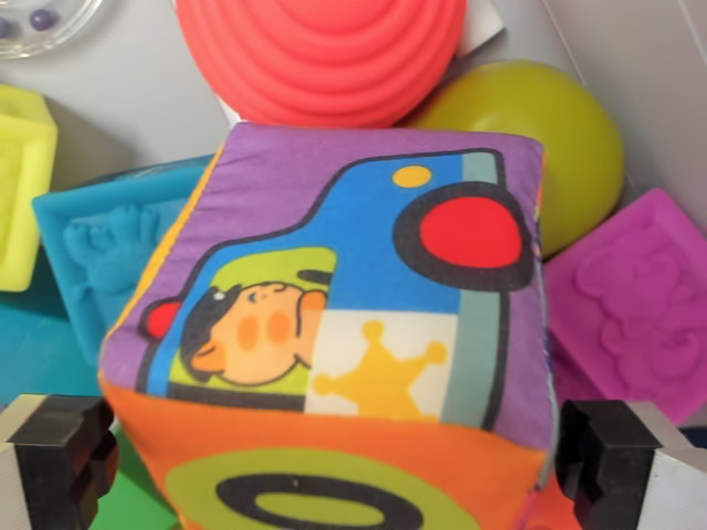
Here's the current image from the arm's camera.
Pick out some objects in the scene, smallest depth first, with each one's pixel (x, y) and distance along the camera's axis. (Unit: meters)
red ridged toy: [320, 63]; 0.139 m
magenta rubber block: [628, 301]; 0.162 m
yellow rubber block: [28, 130]; 0.165 m
blue rubber block: [98, 239]; 0.168 m
clear plastic ring rattle: [28, 28]; 0.193 m
blue rubber block: [40, 352]; 0.202 m
green toy block: [133, 501]; 0.219 m

